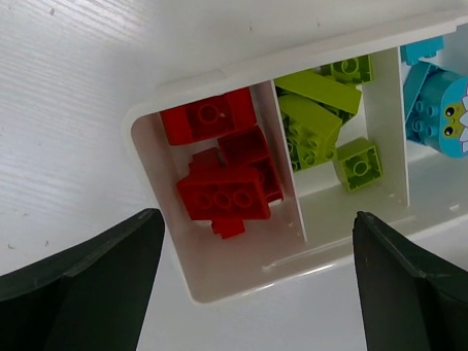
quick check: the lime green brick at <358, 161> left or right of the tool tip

right

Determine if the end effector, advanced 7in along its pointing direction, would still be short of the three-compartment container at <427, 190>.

no

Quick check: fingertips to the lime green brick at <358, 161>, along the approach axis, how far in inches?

5.4

